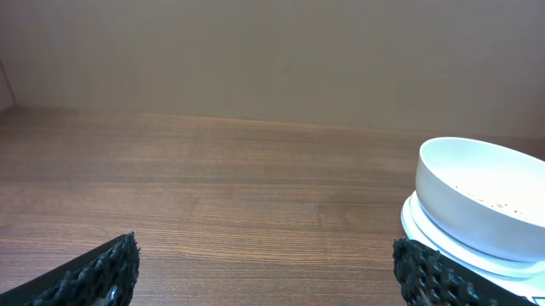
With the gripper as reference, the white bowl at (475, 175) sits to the right.
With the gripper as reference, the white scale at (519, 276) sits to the right.
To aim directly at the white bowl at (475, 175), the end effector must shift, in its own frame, down.
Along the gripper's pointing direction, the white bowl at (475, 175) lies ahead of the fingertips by 244 millimetres.
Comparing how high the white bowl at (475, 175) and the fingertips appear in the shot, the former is higher.
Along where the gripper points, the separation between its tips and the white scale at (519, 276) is 117 millimetres.
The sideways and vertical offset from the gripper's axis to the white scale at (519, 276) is 241 millimetres to the right and 152 millimetres down.
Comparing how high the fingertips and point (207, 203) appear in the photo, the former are lower.
